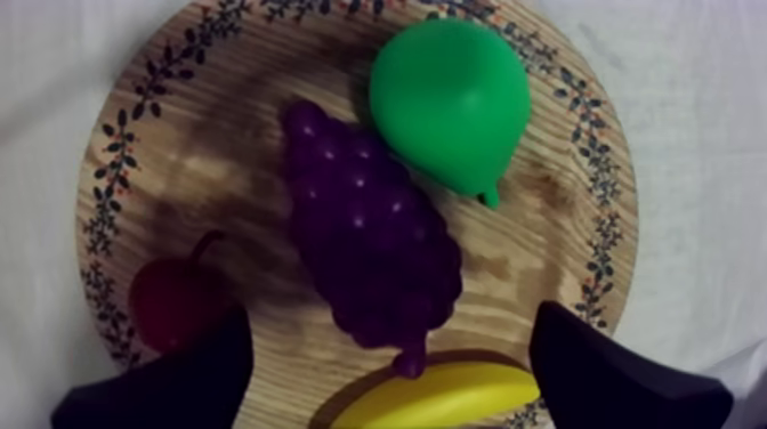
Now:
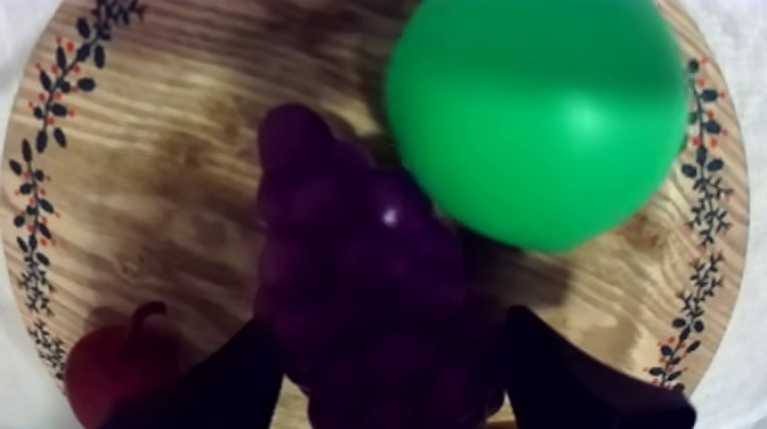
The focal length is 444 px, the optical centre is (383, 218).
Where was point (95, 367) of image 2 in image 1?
[164, 277]
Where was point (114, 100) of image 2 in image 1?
[206, 87]
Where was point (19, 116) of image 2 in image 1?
[121, 91]
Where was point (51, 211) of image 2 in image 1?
[134, 166]
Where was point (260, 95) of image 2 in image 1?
[310, 94]
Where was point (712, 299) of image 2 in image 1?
[616, 248]
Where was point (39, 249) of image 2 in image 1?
[114, 197]
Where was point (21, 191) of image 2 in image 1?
[108, 149]
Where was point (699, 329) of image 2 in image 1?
[609, 272]
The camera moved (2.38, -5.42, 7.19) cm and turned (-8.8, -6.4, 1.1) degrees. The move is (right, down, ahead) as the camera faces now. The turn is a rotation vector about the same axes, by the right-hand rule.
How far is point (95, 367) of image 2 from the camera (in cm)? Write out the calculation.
In image 1: (164, 277)
Lens distortion: too large to triangulate
Estimated depth ≈ 12.8 cm
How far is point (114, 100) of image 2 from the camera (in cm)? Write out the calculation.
In image 1: (206, 87)
Lens distortion: too large to triangulate
Estimated depth ≈ 12.6 cm
